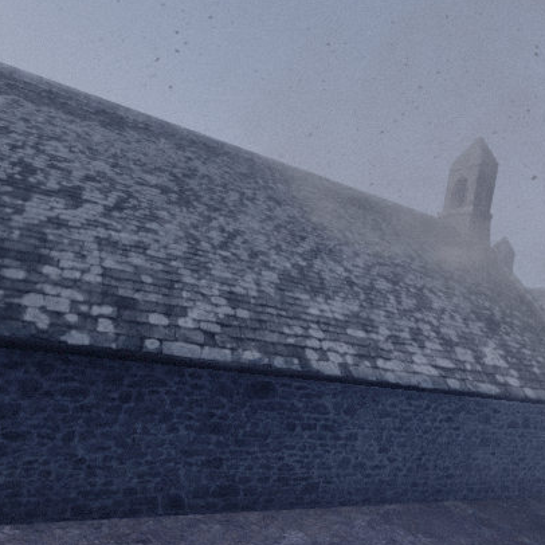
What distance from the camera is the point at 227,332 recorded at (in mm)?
8334

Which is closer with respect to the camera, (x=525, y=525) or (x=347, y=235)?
(x=525, y=525)

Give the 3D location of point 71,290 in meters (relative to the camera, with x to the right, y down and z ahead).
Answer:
(-3.44, 0.34, 7.48)

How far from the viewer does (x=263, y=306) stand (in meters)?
9.36

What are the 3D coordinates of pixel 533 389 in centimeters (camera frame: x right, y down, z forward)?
(743, 336, 1179)

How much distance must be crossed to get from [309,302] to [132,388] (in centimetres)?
458

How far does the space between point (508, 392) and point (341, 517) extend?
580cm

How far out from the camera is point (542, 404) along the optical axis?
12.0 m

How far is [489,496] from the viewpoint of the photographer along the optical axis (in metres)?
11.1

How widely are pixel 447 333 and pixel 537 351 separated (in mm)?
4185

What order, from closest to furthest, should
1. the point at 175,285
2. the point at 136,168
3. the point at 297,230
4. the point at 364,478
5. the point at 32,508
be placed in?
the point at 32,508
the point at 175,285
the point at 364,478
the point at 136,168
the point at 297,230

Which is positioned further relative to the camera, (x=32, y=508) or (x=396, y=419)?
(x=396, y=419)

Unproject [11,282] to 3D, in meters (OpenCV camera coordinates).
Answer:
(-4.22, 0.19, 7.08)

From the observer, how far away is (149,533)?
6.82 metres

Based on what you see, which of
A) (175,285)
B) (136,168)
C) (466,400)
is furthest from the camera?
(136,168)

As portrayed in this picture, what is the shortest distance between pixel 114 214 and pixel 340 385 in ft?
20.1

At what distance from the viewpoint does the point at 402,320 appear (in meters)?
11.4

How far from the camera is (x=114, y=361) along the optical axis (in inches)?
281

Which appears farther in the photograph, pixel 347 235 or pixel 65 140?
pixel 347 235

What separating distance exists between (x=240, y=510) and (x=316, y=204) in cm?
961

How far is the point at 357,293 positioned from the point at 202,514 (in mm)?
6508

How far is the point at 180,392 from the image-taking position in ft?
24.8

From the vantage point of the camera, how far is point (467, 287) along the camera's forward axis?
14.8m
